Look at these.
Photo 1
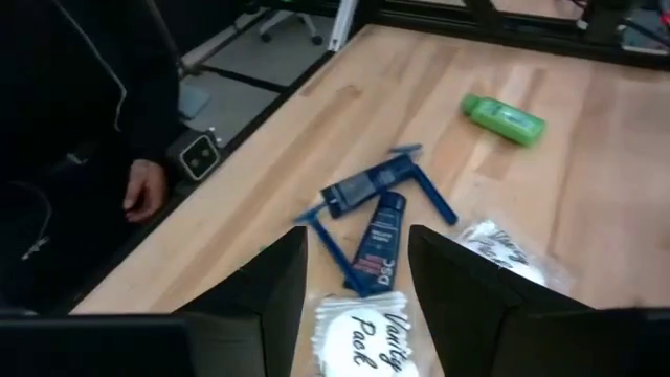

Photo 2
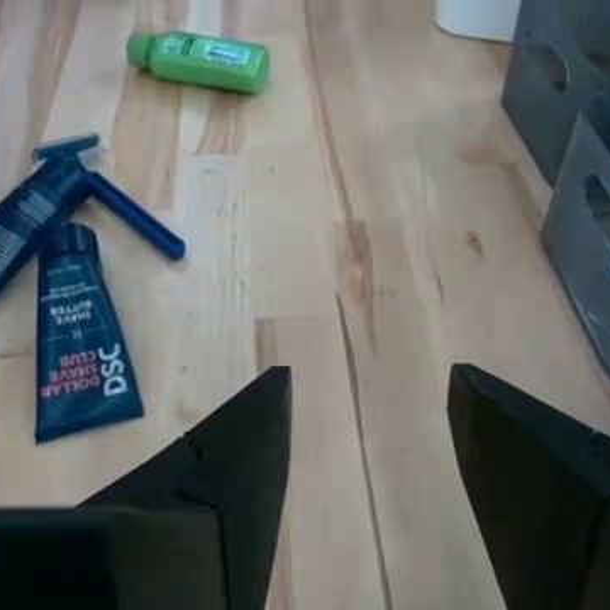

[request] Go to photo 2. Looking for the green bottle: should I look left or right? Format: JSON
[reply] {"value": "left"}
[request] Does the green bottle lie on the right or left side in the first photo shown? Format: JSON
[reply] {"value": "right"}
